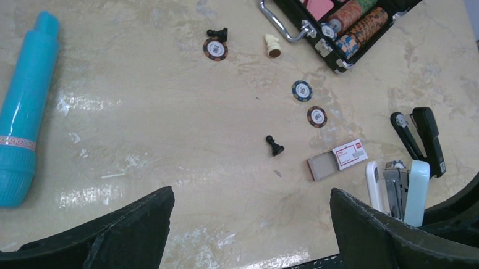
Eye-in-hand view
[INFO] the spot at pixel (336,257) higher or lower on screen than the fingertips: lower
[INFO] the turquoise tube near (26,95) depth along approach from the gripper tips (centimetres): 15.6
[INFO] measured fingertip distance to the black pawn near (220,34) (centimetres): 34.4
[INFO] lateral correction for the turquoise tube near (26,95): left
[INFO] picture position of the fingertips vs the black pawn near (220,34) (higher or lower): lower
